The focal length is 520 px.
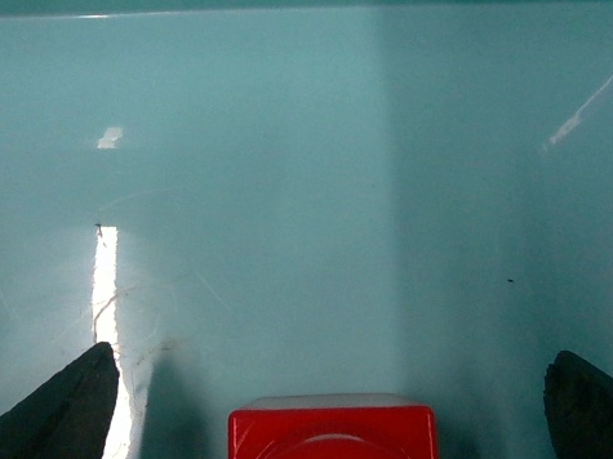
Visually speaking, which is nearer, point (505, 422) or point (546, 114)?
point (505, 422)

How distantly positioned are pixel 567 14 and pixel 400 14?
0.042m

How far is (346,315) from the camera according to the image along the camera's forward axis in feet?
0.376

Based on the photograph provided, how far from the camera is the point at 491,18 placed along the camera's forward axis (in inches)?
5.32

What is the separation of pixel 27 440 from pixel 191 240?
0.189 feet

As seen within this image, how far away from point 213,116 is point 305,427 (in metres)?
0.078

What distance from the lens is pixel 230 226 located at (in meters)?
0.120

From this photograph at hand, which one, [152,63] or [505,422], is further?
[152,63]

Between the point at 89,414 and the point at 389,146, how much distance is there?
0.087m

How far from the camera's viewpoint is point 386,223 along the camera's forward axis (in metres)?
0.121

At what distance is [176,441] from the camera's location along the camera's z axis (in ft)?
0.347

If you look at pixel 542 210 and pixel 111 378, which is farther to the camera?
pixel 542 210

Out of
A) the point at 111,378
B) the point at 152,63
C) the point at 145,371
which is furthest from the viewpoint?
the point at 152,63

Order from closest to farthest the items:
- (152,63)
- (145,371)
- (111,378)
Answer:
1. (111,378)
2. (145,371)
3. (152,63)

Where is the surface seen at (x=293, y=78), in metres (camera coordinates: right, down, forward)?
(-0.004, -0.038, 0.131)

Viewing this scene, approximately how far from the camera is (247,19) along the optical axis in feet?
0.441

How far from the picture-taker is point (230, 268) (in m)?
0.117

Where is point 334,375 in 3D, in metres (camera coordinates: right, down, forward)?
(0.006, 0.032, 0.111)

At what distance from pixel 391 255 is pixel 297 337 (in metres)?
0.028

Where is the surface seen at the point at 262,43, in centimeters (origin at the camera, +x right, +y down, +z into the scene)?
(-1.1, -4.7, 13.3)

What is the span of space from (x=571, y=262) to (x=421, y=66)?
0.059 meters

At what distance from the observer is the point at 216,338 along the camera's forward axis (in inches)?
4.43

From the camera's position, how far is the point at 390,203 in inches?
4.82
